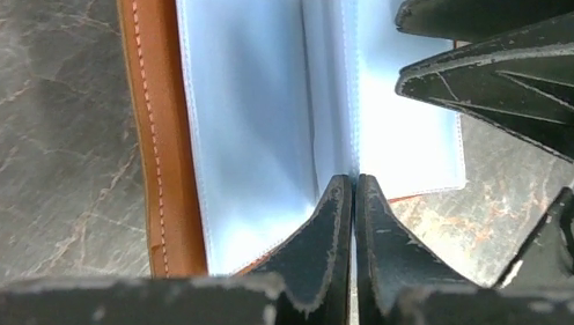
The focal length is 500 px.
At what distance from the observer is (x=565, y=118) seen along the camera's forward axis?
0.18 metres

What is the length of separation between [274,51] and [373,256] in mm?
89

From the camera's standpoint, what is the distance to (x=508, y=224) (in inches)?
13.04

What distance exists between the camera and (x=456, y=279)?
0.246 ft

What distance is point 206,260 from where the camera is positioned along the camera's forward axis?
0.17 metres

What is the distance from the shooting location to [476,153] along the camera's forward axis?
11.83 inches

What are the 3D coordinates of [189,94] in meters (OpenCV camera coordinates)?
(-0.028, -0.020, 0.152)

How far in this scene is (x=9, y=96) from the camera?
0.17m

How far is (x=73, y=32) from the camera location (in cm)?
17.7

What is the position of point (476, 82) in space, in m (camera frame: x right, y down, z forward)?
(0.068, -0.029, 0.171)

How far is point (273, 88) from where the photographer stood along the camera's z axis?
162 millimetres

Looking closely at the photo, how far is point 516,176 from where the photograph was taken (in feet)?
1.07

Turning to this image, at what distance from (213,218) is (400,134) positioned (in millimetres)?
92

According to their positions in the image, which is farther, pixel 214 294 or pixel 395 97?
pixel 395 97

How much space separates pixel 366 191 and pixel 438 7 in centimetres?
10.2

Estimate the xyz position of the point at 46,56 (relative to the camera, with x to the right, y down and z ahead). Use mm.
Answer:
(-78, -35, 175)

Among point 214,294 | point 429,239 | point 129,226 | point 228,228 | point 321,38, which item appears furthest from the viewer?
point 429,239

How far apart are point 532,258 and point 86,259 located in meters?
0.30

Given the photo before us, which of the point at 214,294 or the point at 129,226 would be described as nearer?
the point at 214,294

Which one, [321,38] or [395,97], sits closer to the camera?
[321,38]

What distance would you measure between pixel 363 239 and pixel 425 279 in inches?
0.84

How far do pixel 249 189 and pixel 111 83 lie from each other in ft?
0.21

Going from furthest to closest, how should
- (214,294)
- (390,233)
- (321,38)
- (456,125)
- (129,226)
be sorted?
(456,125)
(129,226)
(321,38)
(390,233)
(214,294)
